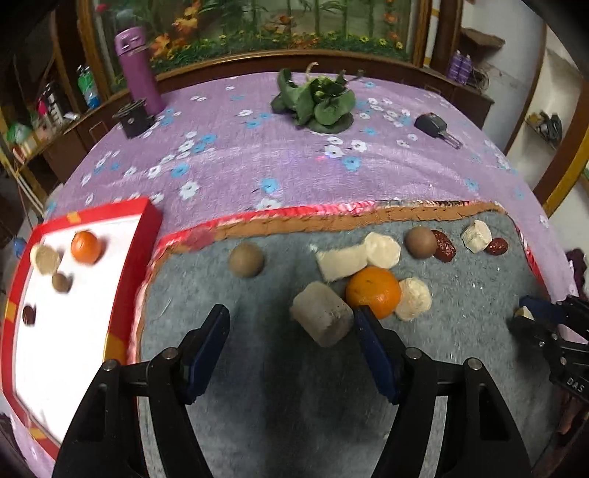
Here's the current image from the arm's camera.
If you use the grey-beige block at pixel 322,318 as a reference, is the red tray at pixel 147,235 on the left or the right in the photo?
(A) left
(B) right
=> A
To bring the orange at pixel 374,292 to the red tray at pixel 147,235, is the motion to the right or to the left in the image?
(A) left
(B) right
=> A
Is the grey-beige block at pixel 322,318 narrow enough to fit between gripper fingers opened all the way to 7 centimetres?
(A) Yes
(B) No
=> A
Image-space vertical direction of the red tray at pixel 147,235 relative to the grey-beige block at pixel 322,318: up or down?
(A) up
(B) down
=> A
